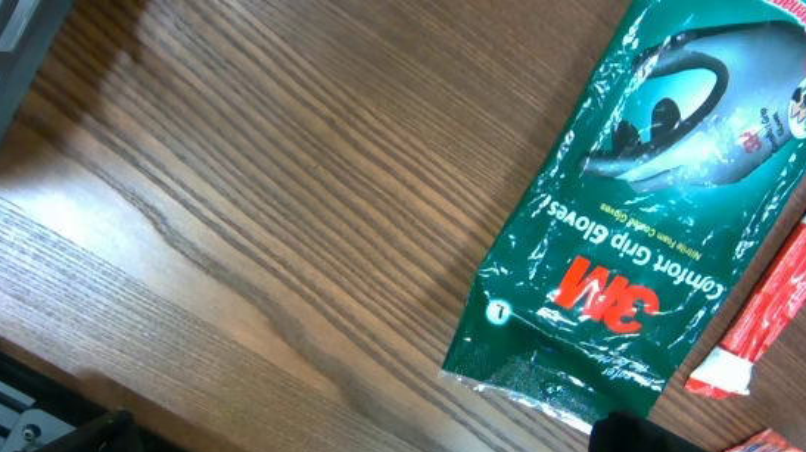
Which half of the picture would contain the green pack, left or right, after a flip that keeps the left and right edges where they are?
Right.
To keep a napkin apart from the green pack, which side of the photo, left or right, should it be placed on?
Left.
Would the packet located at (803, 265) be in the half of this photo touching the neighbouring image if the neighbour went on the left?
No.
